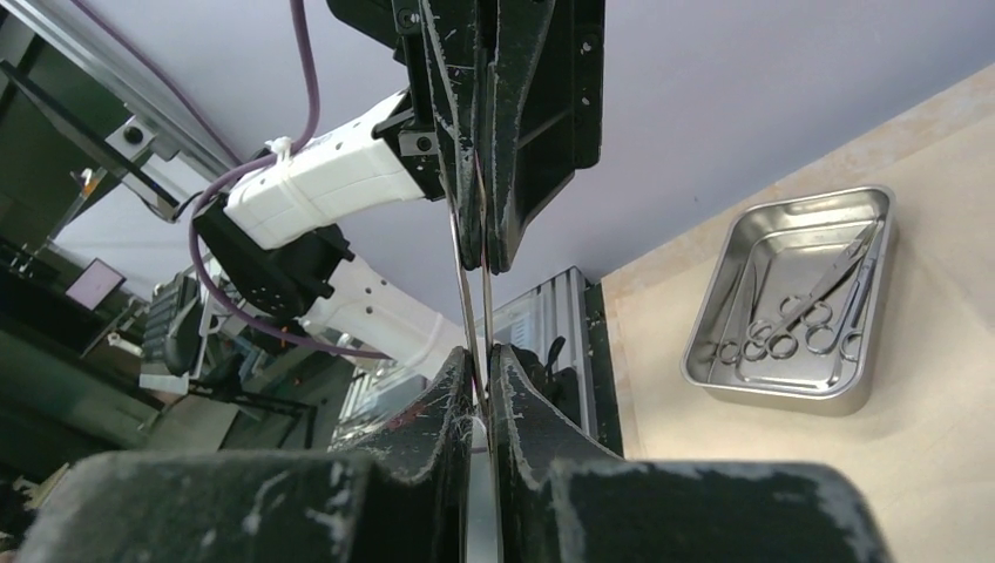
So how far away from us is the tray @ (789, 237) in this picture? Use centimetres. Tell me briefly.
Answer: 57.5cm, roughly.
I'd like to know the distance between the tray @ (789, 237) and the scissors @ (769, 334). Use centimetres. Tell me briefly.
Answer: Just about 13.4cm.
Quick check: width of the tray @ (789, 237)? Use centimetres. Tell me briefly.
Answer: roughly 16.1cm
